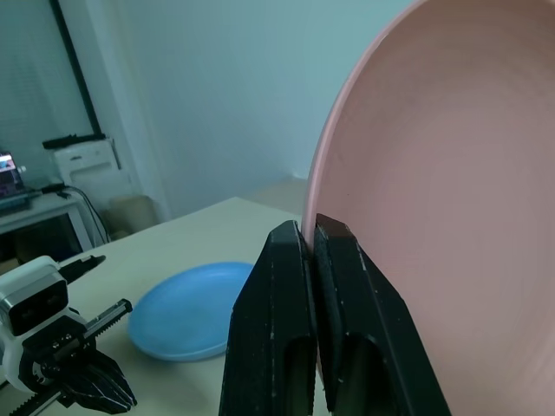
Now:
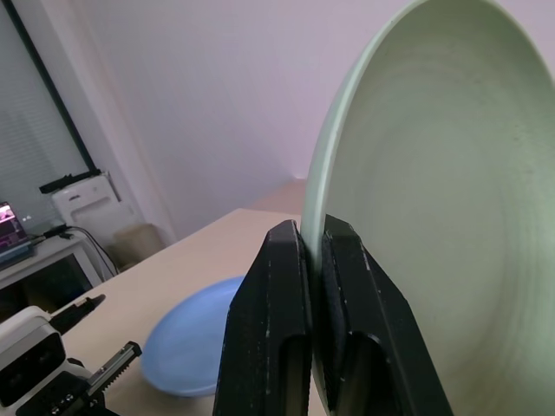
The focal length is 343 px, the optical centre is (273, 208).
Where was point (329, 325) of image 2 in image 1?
on the gripper
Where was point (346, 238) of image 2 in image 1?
on the gripper
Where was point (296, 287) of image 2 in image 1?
on the gripper
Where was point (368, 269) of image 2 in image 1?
on the gripper
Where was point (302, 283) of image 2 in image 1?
on the gripper
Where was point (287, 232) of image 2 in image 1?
on the gripper
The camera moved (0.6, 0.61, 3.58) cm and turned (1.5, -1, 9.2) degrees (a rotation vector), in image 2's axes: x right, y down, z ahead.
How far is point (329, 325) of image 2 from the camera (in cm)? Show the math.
Same point in image 1: it moves with the camera, so can't triangulate
Depth by eye ~ 6.8 cm
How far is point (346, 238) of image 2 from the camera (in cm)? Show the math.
Same point in image 1: it moves with the camera, so can't triangulate
Depth by eye ~ 7.4 cm
